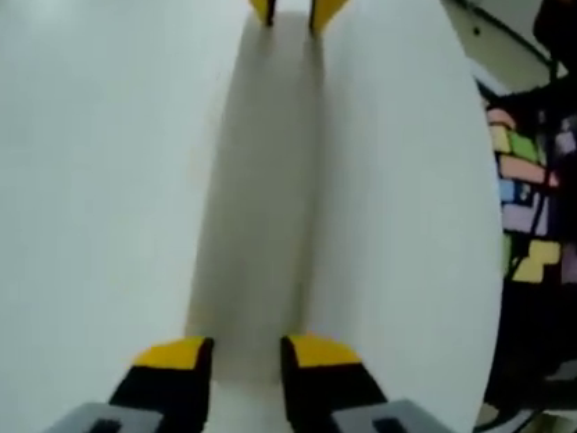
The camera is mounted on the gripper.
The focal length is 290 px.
The spot at pixel (382, 207) is how far from the camera? 17.5 cm
What's the z-distance of the spot at pixel (28, 299) from the camera? 12.5 cm
What's the range from the camera to the spot at pixel (278, 64)? 16.9 cm
Depth estimate for the spot at pixel (278, 176), please. 15.0 cm
Say the depth of the spot at pixel (480, 229). 18.5 cm
what is distance of the spot at pixel (108, 161) to the camera 15.6 cm
